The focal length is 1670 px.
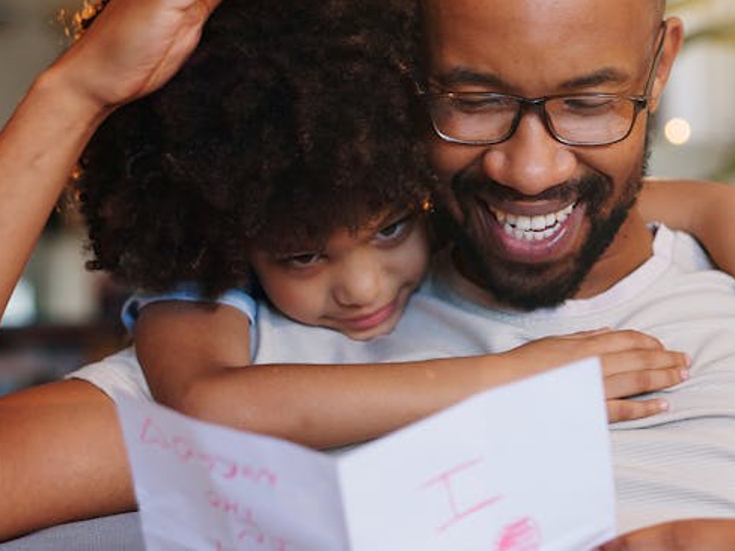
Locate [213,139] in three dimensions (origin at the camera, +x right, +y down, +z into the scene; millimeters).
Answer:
(-117, -103, 1287)

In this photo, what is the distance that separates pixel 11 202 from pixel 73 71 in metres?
0.11

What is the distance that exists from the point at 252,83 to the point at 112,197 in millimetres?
178

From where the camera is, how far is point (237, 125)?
127cm

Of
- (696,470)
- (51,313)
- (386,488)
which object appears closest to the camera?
(386,488)

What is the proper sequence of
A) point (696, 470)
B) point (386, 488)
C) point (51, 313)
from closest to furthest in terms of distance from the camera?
point (386, 488) < point (696, 470) < point (51, 313)

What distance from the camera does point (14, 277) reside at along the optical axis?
4.14ft

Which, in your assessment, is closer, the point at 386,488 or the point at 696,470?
the point at 386,488

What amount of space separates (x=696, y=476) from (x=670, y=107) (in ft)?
12.6

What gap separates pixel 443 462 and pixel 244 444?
109 millimetres

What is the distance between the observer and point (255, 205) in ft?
4.23

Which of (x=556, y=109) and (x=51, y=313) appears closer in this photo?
(x=556, y=109)

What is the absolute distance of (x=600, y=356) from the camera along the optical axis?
48.6 inches

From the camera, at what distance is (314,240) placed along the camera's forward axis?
130 centimetres

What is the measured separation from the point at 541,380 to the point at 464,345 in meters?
0.48

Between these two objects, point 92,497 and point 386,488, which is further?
point 92,497

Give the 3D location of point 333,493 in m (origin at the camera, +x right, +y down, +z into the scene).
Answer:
(-0.02, 0.11, 0.88)

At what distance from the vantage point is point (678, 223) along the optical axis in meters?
1.46

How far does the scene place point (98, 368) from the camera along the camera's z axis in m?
1.42

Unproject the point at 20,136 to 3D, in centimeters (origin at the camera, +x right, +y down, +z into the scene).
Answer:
(-25, -10, 125)

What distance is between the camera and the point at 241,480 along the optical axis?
36.4 inches

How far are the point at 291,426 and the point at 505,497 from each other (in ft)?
1.19

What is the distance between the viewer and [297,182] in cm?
129
